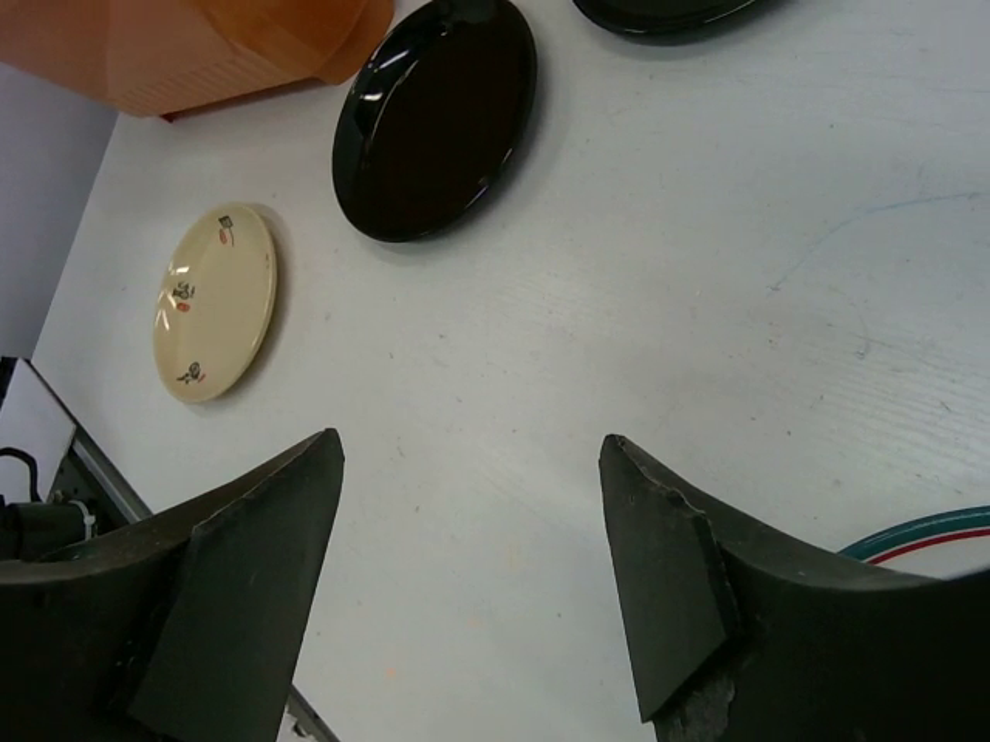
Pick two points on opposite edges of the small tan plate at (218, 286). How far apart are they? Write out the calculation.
Real span ≈ 15.1 cm
Edge pixels: (189, 401), (242, 204)
Span in the image = √((242 − 189)² + (401 − 204)²) = 204 px
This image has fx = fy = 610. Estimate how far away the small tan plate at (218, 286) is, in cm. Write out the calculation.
Distance from the camera = focal length × real span ÷ span in the image = 610 × 15.1 ÷ 204 = 45.2 cm
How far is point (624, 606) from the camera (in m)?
0.125
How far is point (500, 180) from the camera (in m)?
0.328
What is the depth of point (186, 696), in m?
0.077
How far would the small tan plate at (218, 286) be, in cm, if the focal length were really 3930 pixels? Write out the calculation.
Distance from the camera = focal length × real span ÷ span in the image = 3930 × 15.1 ÷ 204 = 290.9 cm
